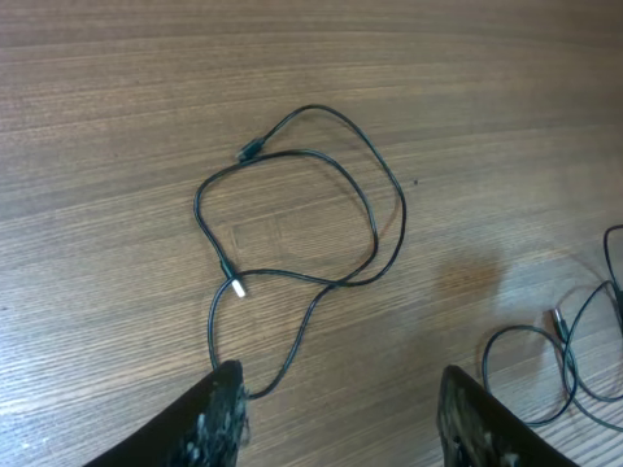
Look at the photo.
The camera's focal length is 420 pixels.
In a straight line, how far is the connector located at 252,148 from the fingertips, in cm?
About 29.8 cm

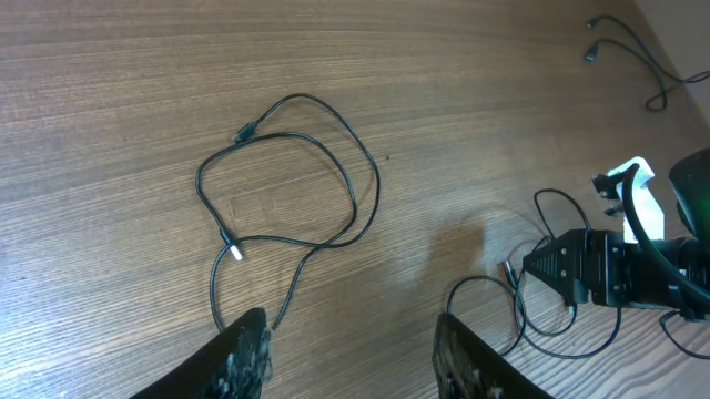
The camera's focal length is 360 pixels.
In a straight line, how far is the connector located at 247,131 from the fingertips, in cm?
About 30.2 cm

